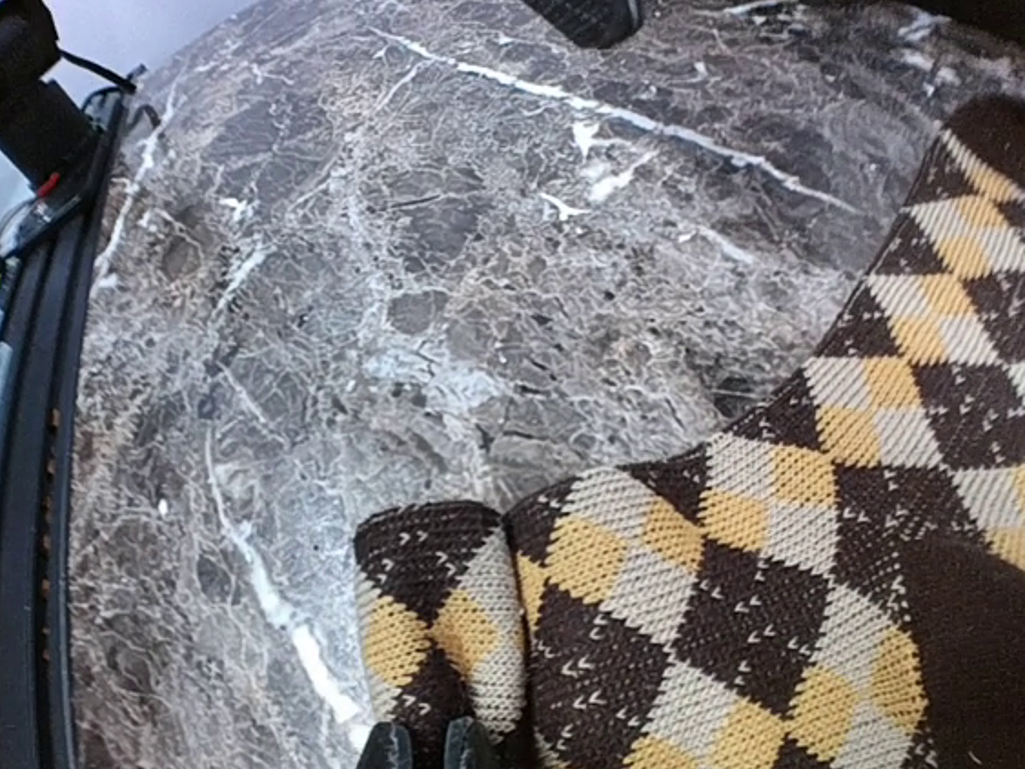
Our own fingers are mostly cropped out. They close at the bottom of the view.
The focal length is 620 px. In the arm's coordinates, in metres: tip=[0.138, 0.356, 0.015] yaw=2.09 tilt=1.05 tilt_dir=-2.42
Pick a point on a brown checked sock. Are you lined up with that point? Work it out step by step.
Brown checked sock: pixel (760, 660)
Going straight down, the gripper lands at: (427, 751)
Offset right in the picture ≈ 0.055 m
Offset up in the picture ≈ 0.009 m
Picture right, in the arm's axes = (cos(yaw), sin(yaw)) = (cos(2.09), sin(2.09)) = (-0.496, 0.868)
Picture up, in the arm's axes = (-sin(yaw), cos(yaw)) = (-0.868, -0.496)
Move = offset right * picture right + offset up * picture up = 0.055 * (-0.496, 0.868) + 0.009 * (-0.868, -0.496) = (-0.035, 0.043) m
Target = tip + move = (0.138, 0.356) + (-0.035, 0.043) = (0.103, 0.399) m
Distance to move = sqrt((-0.035)^2 + 0.043^2) = 0.055 m
Lined up (within 0.02 m)? 0.055 >= 0.02, so no
